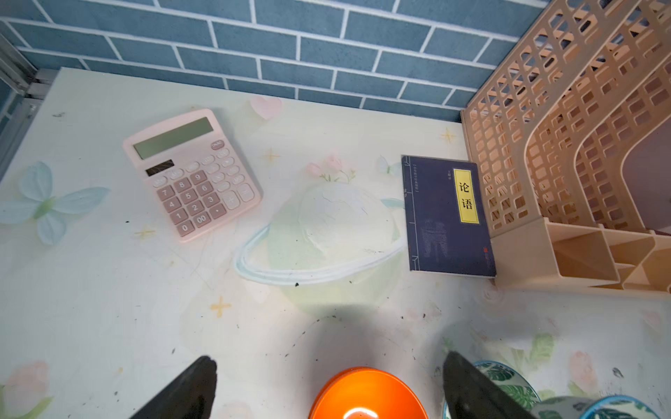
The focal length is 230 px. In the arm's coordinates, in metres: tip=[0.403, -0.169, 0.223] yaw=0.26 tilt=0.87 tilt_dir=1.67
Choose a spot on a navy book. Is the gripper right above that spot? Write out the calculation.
Navy book: pixel (446, 221)
Where the gripper would land: (296, 335)
Error right in the image ~ 0.225 m
Error up in the image ~ 0.151 m
Image right, in the arm's axes = (cos(yaw), sin(yaw)) = (cos(0.26), sin(0.26)) = (0.966, 0.257)
Image up, in the arm's axes = (-sin(yaw), cos(yaw)) = (-0.257, 0.966)
Move = error right * image right + error up * image up = 0.225 * (0.966, 0.257) + 0.151 * (-0.257, 0.966) = (0.179, 0.204) m
Target = tip + move = (0.403, -0.169) + (0.179, 0.204) = (0.582, 0.035) m
Length of the move = sqrt(0.179**2 + 0.204**2) = 0.271 m
Lined up (within 0.02 m)? 0.271 >= 0.02, so no
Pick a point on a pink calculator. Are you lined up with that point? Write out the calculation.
Pink calculator: pixel (194, 173)
Where the gripper would land: (296, 335)
Error right in the image ~ -0.144 m
Error up in the image ~ 0.185 m
Image right, in the arm's axes = (cos(yaw), sin(yaw)) = (cos(0.26), sin(0.26)) = (0.966, 0.257)
Image up, in the arm's axes = (-sin(yaw), cos(yaw)) = (-0.257, 0.966)
Move = error right * image right + error up * image up = -0.144 * (0.966, 0.257) + 0.185 * (-0.257, 0.966) = (-0.187, 0.142) m
Target = tip + move = (0.403, -0.169) + (-0.187, 0.142) = (0.216, -0.027) m
Length of the move = sqrt((-0.187)**2 + 0.142**2) = 0.235 m
Lined up (within 0.02 m)? 0.235 >= 0.02, so no
